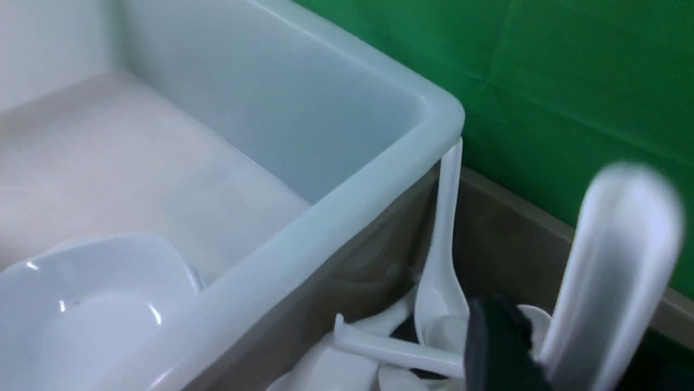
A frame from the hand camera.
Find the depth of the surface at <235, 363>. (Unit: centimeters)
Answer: 21.9 centimeters
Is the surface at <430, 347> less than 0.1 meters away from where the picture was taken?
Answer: no
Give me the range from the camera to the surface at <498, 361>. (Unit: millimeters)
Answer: 85 millimeters
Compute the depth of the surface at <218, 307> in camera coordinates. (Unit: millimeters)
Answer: 190 millimeters
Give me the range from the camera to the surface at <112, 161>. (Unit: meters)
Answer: 0.429 meters
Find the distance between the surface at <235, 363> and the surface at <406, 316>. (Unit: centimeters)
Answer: 12.6 centimeters
